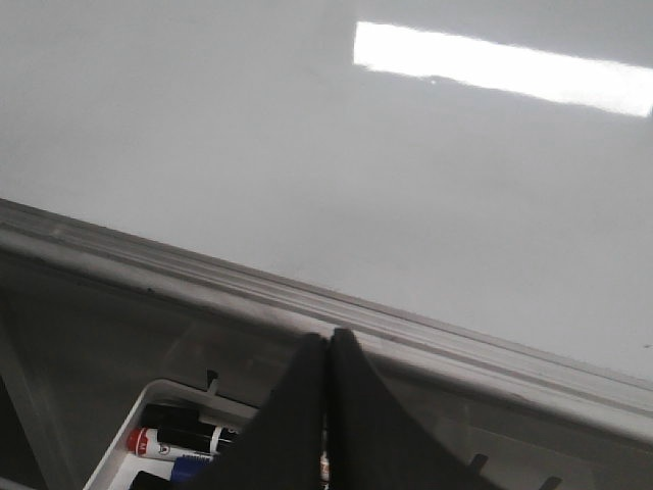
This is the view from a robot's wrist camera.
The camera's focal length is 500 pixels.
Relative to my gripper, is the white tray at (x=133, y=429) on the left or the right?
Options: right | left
left
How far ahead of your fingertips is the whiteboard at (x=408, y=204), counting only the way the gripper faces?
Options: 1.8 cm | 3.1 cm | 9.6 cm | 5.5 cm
9.6 cm
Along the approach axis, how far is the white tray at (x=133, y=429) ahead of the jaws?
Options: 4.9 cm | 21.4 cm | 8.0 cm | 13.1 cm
13.1 cm
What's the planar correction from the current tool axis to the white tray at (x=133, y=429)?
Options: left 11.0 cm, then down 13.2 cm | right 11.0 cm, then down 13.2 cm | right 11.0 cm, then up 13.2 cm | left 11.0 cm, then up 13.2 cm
left 11.0 cm, then down 13.2 cm
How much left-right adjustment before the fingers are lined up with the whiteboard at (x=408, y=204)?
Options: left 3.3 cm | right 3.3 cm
right 3.3 cm
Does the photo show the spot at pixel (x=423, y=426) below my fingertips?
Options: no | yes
yes
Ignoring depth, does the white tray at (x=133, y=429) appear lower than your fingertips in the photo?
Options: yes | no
yes
